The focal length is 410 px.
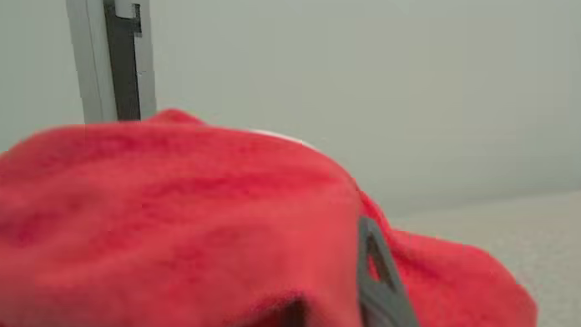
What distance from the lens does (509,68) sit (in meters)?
0.696

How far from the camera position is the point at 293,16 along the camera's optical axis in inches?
21.01

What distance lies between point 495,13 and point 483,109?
0.530ft

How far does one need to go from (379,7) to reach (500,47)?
25.4 centimetres

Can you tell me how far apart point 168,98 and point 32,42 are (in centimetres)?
13.6

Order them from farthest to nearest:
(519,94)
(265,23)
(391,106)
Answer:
1. (519,94)
2. (391,106)
3. (265,23)

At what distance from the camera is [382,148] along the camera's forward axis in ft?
2.186

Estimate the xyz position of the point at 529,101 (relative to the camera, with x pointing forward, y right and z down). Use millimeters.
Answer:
(747, 460, -124)

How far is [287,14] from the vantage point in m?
0.531

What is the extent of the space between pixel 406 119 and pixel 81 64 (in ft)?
1.463

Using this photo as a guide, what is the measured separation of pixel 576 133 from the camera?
0.849 m

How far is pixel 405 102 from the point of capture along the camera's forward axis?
2.117ft

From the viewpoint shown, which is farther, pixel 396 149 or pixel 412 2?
pixel 396 149

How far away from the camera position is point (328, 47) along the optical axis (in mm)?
567

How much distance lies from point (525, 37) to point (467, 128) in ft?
0.595

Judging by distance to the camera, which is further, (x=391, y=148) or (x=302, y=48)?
(x=391, y=148)

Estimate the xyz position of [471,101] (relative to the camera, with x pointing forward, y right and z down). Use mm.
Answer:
(695, 315, -111)

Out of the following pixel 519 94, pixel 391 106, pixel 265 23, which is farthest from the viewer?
pixel 519 94

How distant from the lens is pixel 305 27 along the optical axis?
54.5cm

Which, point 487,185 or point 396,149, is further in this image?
point 487,185

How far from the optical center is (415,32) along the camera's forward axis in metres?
0.602

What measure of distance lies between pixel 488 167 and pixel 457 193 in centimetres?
8.6

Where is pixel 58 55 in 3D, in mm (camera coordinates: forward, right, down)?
(466, -236, -109)
